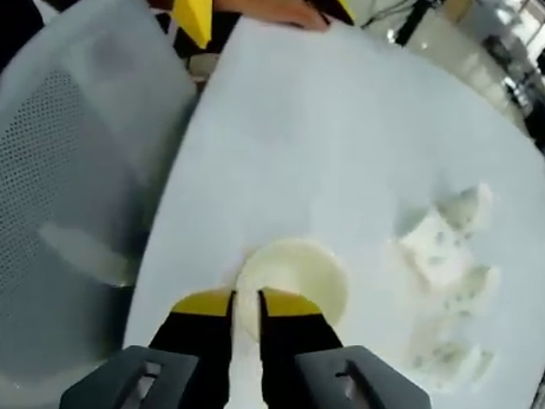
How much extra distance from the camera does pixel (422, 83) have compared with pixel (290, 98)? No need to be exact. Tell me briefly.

9 centimetres more distance.

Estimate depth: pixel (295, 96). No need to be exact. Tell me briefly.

Somewhere near 30 centimetres.

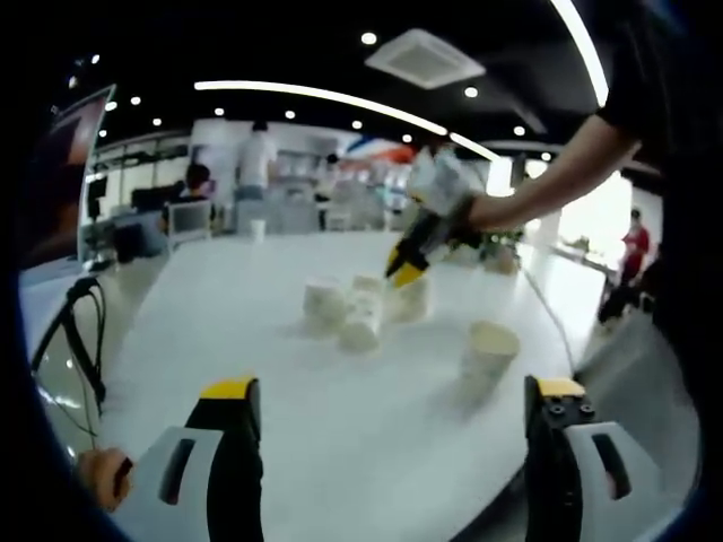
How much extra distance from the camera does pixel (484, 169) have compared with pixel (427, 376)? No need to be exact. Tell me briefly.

471 centimetres more distance.

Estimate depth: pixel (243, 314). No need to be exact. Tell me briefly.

Somewhere near 39 centimetres.

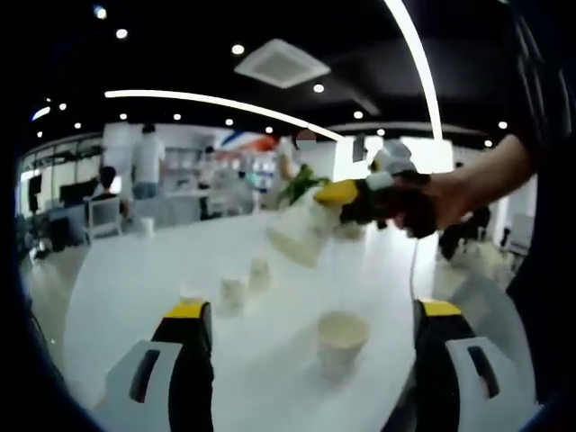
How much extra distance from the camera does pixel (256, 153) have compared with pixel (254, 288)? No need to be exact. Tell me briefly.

472 centimetres more distance.

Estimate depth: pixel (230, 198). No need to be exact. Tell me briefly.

Somewhere near 286 centimetres.

